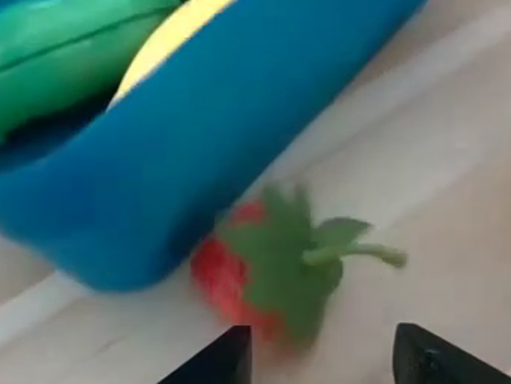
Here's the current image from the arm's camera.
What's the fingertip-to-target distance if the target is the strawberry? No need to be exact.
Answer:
23 mm
